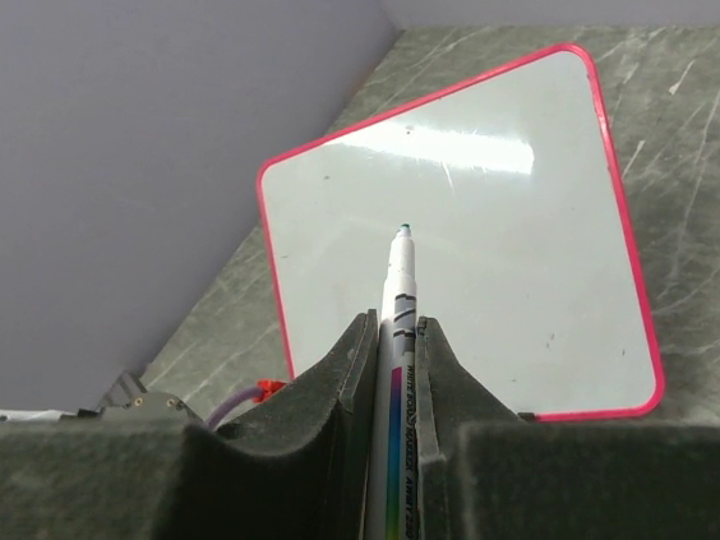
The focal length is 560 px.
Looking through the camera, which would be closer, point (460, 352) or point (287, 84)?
point (460, 352)

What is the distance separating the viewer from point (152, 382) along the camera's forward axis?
0.822 m

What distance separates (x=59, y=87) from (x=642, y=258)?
27.14 inches

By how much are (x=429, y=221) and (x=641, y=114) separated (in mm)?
274

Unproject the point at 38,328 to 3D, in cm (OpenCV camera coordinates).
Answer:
(-42.0, 7.7, 77.6)

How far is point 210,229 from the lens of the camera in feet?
2.860

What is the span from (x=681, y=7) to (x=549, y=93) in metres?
0.295

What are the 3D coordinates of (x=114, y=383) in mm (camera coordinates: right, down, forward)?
(-359, 167, 861)

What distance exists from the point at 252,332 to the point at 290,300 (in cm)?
19.5

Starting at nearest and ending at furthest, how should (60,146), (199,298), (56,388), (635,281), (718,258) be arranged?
(635,281)
(718,258)
(60,146)
(56,388)
(199,298)

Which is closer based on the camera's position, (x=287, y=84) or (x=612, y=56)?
(x=612, y=56)

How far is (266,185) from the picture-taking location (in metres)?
0.579

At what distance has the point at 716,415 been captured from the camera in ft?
1.225

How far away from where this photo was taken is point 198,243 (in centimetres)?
86.8

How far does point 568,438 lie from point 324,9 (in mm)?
942

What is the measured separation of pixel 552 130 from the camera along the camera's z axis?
1.322 ft

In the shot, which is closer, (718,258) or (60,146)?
(718,258)

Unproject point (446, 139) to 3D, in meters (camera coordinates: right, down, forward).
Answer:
(0.072, -0.109, 0.455)

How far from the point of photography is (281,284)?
22.57 inches

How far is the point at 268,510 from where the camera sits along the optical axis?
2.06 inches

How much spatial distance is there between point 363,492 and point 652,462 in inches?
3.23

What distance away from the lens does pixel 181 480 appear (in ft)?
0.121

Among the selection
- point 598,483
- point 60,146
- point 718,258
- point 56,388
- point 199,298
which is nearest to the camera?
point 598,483
